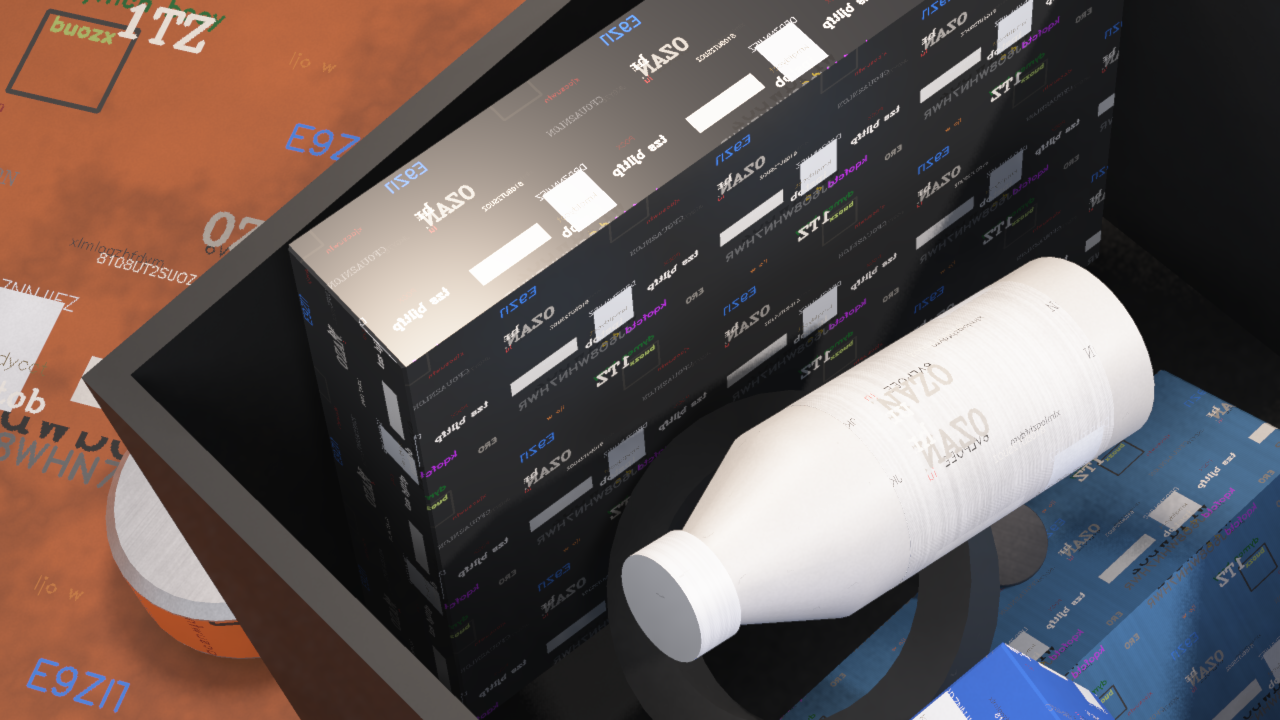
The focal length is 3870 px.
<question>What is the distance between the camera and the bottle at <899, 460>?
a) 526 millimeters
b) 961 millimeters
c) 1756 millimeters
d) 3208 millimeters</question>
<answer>b)</answer>
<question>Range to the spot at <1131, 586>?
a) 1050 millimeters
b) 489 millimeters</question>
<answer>a)</answer>
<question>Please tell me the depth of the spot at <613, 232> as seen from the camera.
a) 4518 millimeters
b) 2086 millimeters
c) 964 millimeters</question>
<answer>c)</answer>
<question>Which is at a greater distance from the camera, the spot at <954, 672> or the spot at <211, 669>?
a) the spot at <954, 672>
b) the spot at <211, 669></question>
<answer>b)</answer>
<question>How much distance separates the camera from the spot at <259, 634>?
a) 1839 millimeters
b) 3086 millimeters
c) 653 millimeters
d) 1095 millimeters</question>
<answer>d)</answer>
